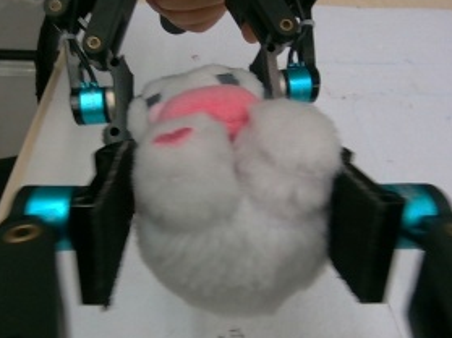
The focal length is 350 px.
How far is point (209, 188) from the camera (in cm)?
9.4
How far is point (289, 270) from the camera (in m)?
0.100
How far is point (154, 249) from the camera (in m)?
0.091
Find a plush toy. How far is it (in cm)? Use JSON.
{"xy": [237, 165], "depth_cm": 10.0}
